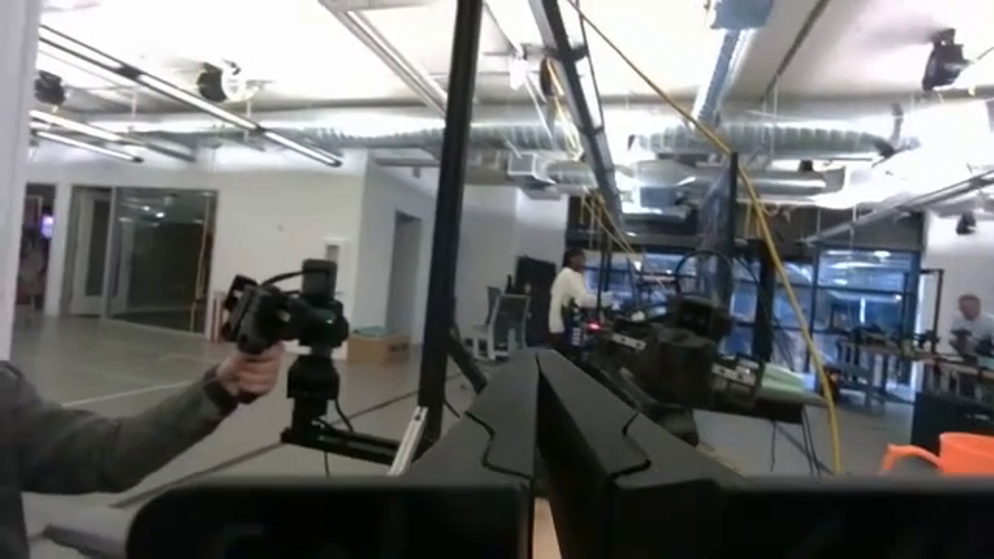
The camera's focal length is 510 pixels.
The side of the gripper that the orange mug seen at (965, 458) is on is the right.
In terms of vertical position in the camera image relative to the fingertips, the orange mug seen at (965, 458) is further down.
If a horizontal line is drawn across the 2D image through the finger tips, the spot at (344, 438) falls below it.
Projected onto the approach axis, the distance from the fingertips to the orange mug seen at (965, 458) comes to 19.5 centimetres.
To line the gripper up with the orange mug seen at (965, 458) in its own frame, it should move 32.5 centimetres right and 18.8 centimetres down.
